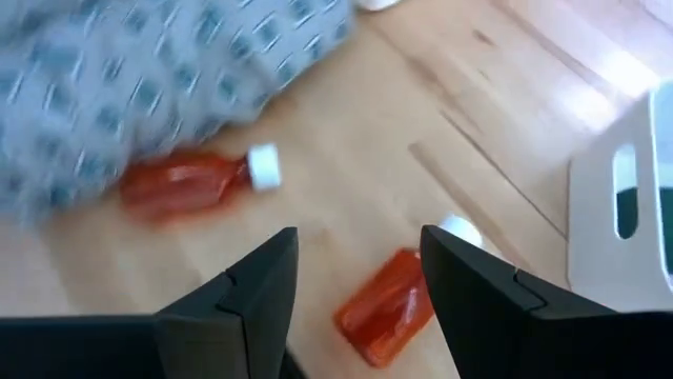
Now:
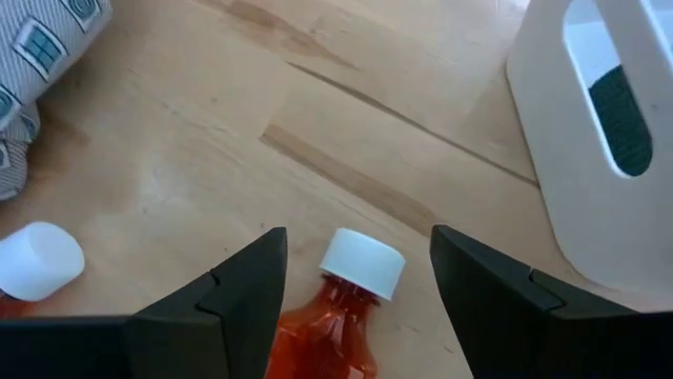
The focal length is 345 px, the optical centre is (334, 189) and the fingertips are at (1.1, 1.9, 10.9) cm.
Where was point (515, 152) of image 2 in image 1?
[559, 215]
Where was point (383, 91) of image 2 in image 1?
[491, 148]
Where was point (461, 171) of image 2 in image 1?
[524, 214]
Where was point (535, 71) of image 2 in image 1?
[590, 172]
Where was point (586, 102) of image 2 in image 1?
[613, 198]
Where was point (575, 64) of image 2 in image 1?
[614, 177]
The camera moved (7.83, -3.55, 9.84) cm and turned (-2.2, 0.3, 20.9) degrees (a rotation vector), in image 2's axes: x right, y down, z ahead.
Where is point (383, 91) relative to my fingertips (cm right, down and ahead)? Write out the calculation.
Same point in image 1: (491, 148)
Lens distortion: small
With the camera's turn undone = (491, 148) rotated by (2.2, -0.3, -20.9) degrees = (463, 81)
Parallax in x = 463 − 383 = 80 px
Pixels from centre = 463 − 334 = 129 px
Depth = (focal length × move right − pixels from centre × move ahead) / parallax = (345 × 7.83 − 129 × 9.84) / 80 = (2701.35 − 1269.36) / 80 = 1431.99 / 80 = 17.9 cm
Right of the camera = (x − centre x) × depth / focal length = (383 − 334) × 17.9 / 345 = 2.5 cm
Down from the camera = (y − centre y) × depth / focal length = (91 − 189) × 17.9 / 345 = -5.1 cm
Offset = (right, down, depth) − fingertips = (2.5, -5.1, 17.9) − (1.1, 1.9, 10.9) = (1.4, -7.0, 7.0) cm
Between the fingers? no
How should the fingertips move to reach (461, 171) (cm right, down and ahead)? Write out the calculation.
Same point in image 1: (524, 214)
Lens distortion: small
With the camera's turn undone = (524, 214) rotated by (2.2, -0.3, -20.9) degrees = (516, 132)
Parallax in x = 516 − 461 = 55 px
Pixels from centre = 516 − 334 = 182 px
Depth = (focal length × move right − pixels from centre × move ahead) / parallax = (345 × 7.83 − 182 × 9.84) / 55 = (2701.35 − 1790.88) / 55 = 910.47 / 55 = 16.6 cm
Right of the camera = (x − centre x) × depth / focal length = (461 − 334) × 16.6 / 345 = 6.1 cm
Down from the camera = (y − centre y) × depth / focal length = (171 − 189) × 16.6 / 345 = -0.9 cm
Offset = (right, down, depth) − fingertips = (6.1, -0.9, 16.6) − (1.1, 1.9, 10.9) = (5.0, -2.8, 5.7) cm
Between the fingers? no
